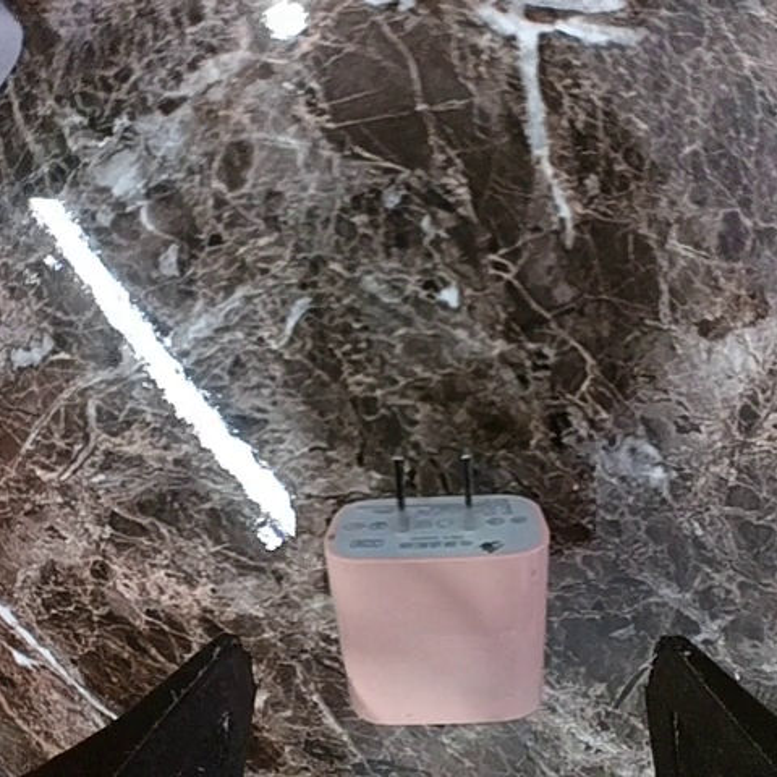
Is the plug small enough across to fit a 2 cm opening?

No.

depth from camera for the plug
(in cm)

9.3 cm.

